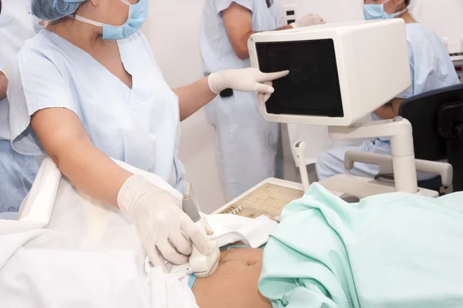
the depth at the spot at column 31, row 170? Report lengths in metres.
Around 2.375 m.

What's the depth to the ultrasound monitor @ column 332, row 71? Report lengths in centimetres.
Around 191.3 cm.

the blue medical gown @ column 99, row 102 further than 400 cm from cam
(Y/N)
N.

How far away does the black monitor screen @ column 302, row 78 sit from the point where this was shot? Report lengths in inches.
Around 79.4 in.

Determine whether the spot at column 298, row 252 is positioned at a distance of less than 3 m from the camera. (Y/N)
Y.

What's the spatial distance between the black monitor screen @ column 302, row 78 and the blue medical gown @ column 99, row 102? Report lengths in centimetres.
Around 60.7 cm.

